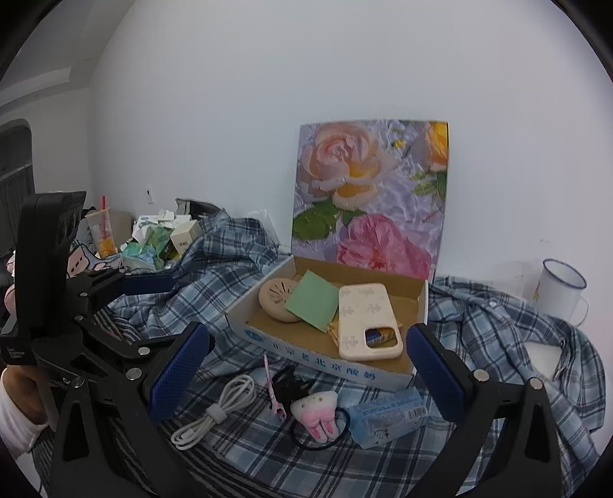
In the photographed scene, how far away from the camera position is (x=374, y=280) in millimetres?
367

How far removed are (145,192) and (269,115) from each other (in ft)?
2.708

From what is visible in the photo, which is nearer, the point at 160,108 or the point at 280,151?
the point at 280,151

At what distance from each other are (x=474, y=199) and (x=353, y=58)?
0.357 metres

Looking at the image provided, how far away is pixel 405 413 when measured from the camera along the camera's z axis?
158 mm

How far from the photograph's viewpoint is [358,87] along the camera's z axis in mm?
362

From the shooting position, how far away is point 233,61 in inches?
17.95

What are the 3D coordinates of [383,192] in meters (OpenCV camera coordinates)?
(0.133, -0.109, 0.379)

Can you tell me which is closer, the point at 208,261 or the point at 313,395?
the point at 313,395

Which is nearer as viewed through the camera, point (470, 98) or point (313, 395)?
point (313, 395)

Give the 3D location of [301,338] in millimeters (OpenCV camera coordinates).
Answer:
(-6, 108, 294)

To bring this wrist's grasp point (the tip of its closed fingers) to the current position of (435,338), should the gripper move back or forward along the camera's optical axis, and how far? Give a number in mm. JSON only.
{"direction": "back", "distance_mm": 42}

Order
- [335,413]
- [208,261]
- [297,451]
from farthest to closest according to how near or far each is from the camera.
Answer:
[208,261], [335,413], [297,451]

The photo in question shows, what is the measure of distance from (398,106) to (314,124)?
0.173 m

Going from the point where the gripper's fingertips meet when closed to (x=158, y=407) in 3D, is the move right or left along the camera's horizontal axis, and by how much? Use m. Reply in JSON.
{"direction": "left", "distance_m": 0.051}

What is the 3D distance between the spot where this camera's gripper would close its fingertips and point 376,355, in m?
0.137

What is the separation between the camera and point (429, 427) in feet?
0.520

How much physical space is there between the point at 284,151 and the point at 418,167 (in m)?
0.300

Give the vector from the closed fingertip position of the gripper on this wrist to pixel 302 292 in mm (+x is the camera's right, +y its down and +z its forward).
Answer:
(-6, 15, 208)

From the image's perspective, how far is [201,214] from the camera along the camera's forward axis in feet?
2.080

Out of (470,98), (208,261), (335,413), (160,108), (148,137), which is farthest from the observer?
(148,137)

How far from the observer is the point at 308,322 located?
0.303 metres

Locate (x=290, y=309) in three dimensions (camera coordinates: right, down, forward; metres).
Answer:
(-0.021, 0.070, 0.307)

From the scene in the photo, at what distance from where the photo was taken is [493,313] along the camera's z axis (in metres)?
0.235

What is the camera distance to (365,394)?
212mm

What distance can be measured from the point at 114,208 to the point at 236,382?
176.3 cm

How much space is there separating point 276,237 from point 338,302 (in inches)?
12.14
